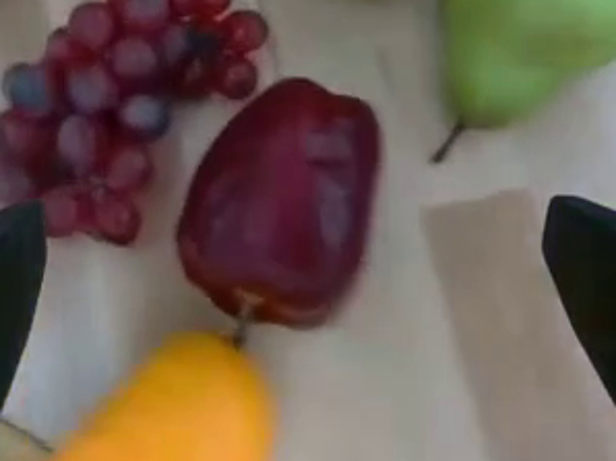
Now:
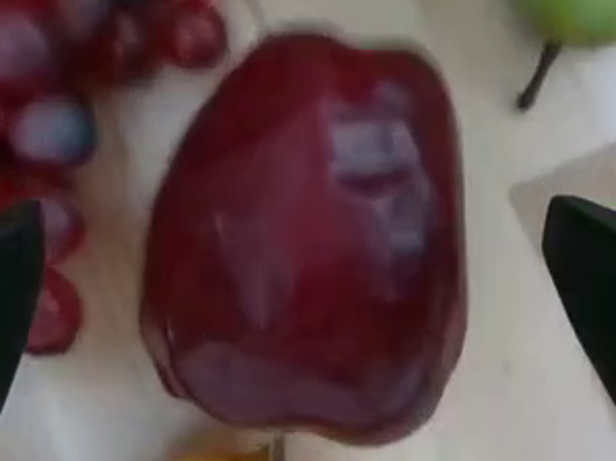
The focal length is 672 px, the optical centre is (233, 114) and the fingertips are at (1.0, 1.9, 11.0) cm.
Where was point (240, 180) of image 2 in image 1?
[253, 153]
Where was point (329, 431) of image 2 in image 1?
[277, 300]
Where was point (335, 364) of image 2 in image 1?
[286, 256]
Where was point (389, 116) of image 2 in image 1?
[342, 134]
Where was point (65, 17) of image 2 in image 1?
[165, 49]
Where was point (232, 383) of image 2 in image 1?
[229, 256]
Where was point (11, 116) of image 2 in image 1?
[122, 101]
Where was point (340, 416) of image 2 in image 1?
[284, 285]
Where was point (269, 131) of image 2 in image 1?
[271, 133]
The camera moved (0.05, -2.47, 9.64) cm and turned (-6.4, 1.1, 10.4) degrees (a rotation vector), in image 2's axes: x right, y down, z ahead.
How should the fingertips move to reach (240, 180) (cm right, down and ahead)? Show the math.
Match in image 1: (253, 153)
Lens distortion: small
With the camera's turn undone = (253, 153) rotated by (6.4, -1.1, -10.4) degrees = (240, 75)
Shift in y = 75 - 180 = -105 px
Pixels from centre = 75 - 114 = -39 px
Depth = (focal length × move down - pixels from centre × move ahead) / shift = (672 × (-2.47) - (-39) × 9.64) / (-105) = (-1659.84 - (-375.96)) / (-105) = -1283.88 / (-105) = 12.2 cm
Right of the camera = (x - centre x) × depth / focal length = (240 - 233) × 12.2 / 672 = 0.1 cm
Down from the camera = (y - centre y) × depth / focal length = (180 - 114) × 12.2 / 672 = 1.2 cm
From the fingertips = (right, down, depth) - fingertips = (0.1, 1.2, 12.2) - (1.0, 1.9, 11.0) = (-0.9, -0.7, 1.2) cm
Between the fingers? maybe
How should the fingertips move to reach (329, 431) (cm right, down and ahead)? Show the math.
Match in image 1: (277, 300)
Lens distortion: small
With the camera's turn undone = (277, 300) rotated by (6.4, -1.1, -10.4) degrees = (289, 212)
Shift in y = 212 - 431 = -219 px
Pixels from centre = 212 - 114 = 98 px
Depth = (focal length × move down - pixels from centre × move ahead) / shift = (672 × (-2.47) - 98 × 9.64) / (-219) = (-1659.84 - 944.72) / (-219) = -2604.56 / (-219) = 11.9 cm
Right of the camera = (x - centre x) × depth / focal length = (329 - 233) × 11.9 / 672 = 1.7 cm
Down from the camera = (y - centre y) × depth / focal length = (431 - 114) × 11.9 / 672 = 5.6 cm
From the fingertips = (right, down, depth) - fingertips = (1.7, 5.6, 11.9) - (1.0, 1.9, 11.0) = (0.7, 3.7, 0.9) cm
Between the fingers? no
